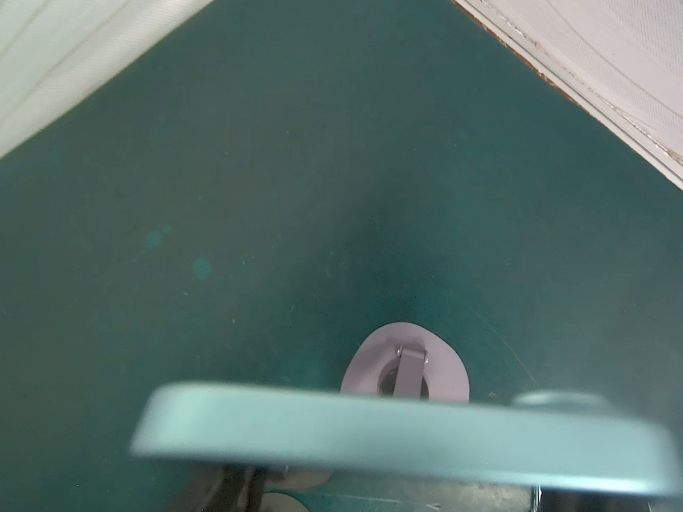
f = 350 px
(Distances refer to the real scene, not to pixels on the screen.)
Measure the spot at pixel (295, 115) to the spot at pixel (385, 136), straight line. The segment joining the spot at pixel (295, 115) and the spot at pixel (385, 136) has a length of 79 millimeters.
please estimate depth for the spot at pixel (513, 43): The spot at pixel (513, 43) sits 284 millimeters from the camera.
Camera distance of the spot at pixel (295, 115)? The picture puts the spot at pixel (295, 115) at a depth of 302 millimeters.
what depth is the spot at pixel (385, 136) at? The spot at pixel (385, 136) is at a depth of 286 millimeters.
